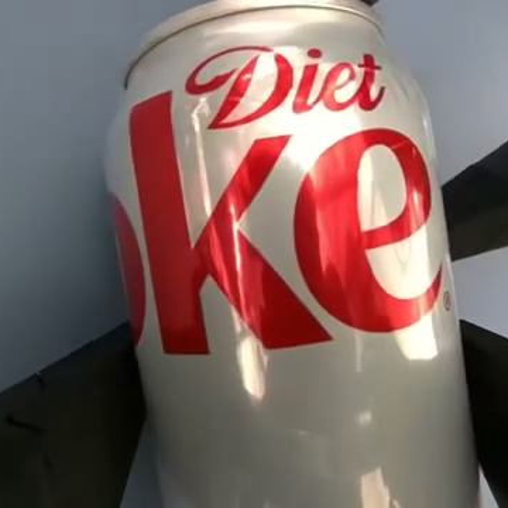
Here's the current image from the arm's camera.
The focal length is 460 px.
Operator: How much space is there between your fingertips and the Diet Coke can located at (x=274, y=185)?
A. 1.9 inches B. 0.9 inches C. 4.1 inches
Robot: A.
